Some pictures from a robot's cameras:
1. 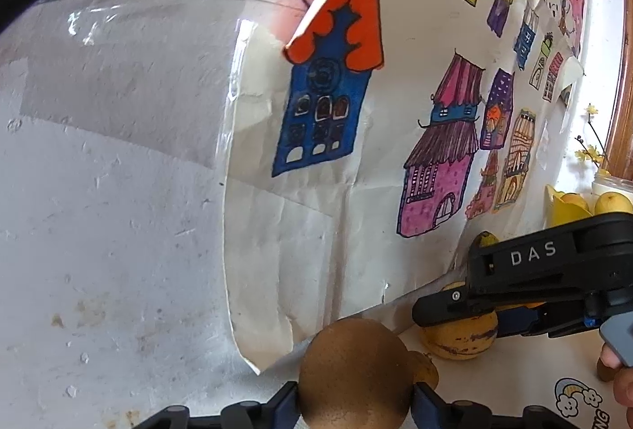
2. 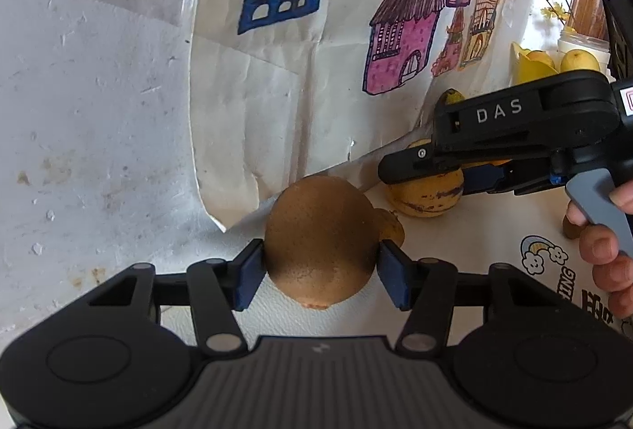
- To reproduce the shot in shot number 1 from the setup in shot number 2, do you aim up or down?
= up
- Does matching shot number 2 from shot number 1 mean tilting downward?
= yes
